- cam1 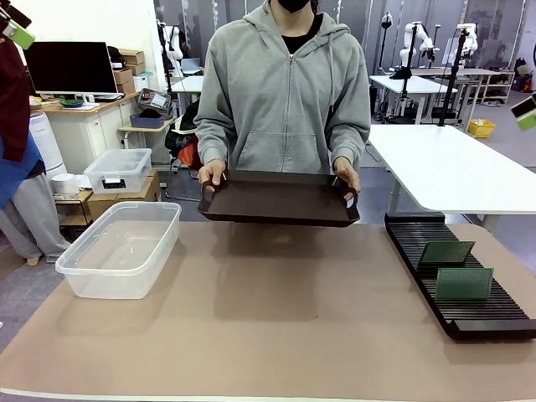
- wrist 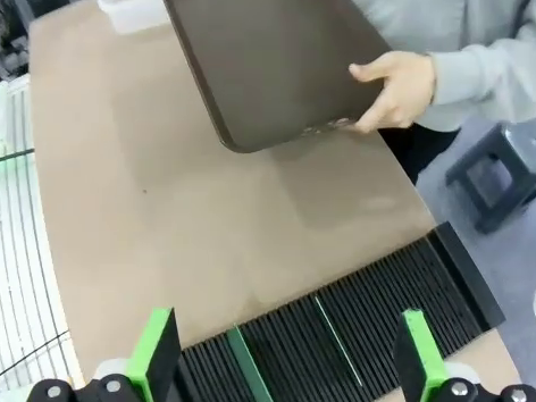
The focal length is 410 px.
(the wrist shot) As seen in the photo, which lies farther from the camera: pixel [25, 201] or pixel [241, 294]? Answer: pixel [25, 201]
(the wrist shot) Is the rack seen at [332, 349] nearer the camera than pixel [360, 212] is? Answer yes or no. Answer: yes
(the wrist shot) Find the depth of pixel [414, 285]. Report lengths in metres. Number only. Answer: 0.554
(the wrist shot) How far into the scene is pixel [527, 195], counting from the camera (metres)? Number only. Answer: 1.308
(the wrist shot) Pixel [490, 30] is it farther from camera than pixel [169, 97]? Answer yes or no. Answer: no
